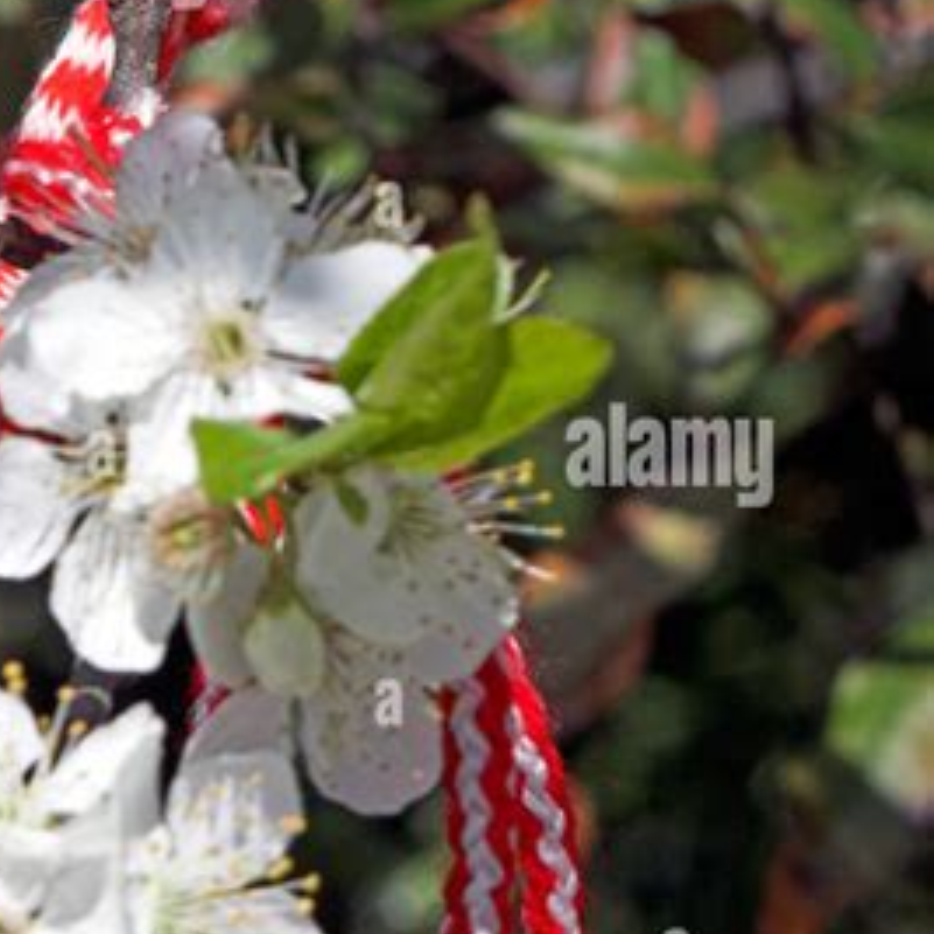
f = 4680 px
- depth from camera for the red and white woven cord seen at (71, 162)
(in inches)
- ~14.5 inches
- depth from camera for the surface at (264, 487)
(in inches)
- ~13.3 inches
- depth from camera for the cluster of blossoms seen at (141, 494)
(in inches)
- ~13.6 inches
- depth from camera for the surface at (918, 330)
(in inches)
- ~22.6 inches
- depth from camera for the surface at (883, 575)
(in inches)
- ~23.6 inches
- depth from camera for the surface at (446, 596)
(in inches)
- ~13.6 inches
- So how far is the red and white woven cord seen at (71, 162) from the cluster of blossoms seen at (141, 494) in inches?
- ~1.3 inches
